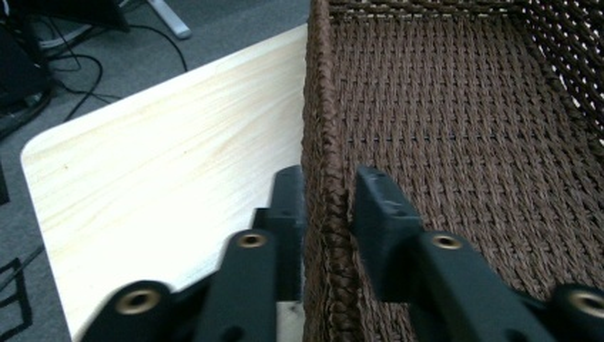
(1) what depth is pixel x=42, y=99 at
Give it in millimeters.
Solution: 1273
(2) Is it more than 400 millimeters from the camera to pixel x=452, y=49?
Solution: no
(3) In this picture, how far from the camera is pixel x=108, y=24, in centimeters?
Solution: 132.7
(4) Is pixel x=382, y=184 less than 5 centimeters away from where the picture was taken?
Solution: no
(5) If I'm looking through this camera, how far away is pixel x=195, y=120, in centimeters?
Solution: 29.0
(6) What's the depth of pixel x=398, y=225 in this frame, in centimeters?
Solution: 7.7
